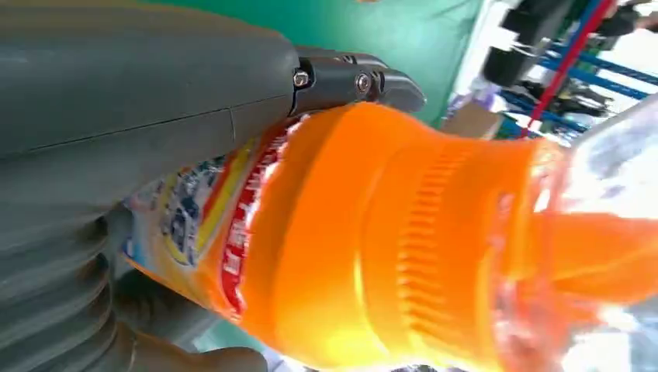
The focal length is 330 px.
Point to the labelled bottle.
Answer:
(373, 248)

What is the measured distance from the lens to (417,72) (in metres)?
0.595

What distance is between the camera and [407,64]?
555 millimetres
